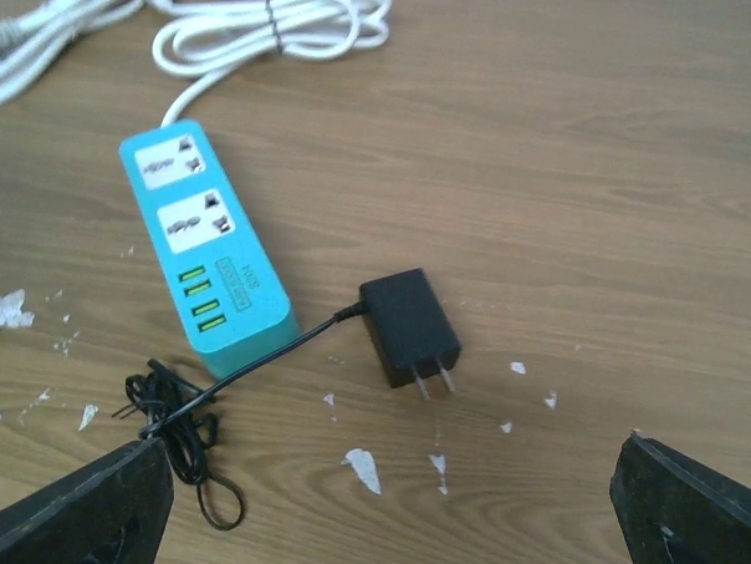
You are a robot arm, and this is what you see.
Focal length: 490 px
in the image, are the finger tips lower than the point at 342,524 no
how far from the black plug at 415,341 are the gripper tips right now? about 13.0 cm
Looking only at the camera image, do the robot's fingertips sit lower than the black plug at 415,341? yes
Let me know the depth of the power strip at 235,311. about 22.7 cm
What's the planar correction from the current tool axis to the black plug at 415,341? right by 1.1 cm and down by 4.5 cm
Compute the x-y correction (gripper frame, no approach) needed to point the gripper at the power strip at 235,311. left by 7.3 cm and down by 3.3 cm
